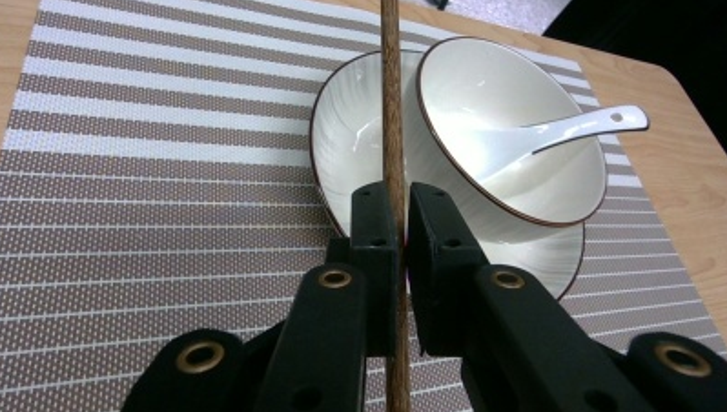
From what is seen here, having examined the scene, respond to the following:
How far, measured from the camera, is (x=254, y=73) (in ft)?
0.807

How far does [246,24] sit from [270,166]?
111mm

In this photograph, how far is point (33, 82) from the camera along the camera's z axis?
193 mm

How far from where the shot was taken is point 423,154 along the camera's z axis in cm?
18.0

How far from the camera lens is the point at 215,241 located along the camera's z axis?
19.1 centimetres

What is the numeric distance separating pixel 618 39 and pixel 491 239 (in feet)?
4.668

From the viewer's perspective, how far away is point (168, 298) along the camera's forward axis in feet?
0.565

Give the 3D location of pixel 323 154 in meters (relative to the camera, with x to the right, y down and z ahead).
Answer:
(-0.021, -0.028, 0.213)

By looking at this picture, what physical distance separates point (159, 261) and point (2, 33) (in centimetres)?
14.6

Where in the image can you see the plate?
[339,141]

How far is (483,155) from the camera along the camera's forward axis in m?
0.228

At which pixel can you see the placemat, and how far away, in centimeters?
(157, 168), 19.6 centimeters

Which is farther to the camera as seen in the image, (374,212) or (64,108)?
(64,108)

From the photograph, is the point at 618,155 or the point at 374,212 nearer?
the point at 374,212

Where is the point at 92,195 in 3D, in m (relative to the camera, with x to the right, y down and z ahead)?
(-0.124, -0.005, 0.179)

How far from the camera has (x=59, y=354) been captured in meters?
0.149

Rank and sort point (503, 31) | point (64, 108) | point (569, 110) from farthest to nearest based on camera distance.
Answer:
1. point (503, 31)
2. point (569, 110)
3. point (64, 108)

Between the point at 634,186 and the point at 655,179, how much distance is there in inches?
1.49

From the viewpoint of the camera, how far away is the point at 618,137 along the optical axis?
37.4 centimetres
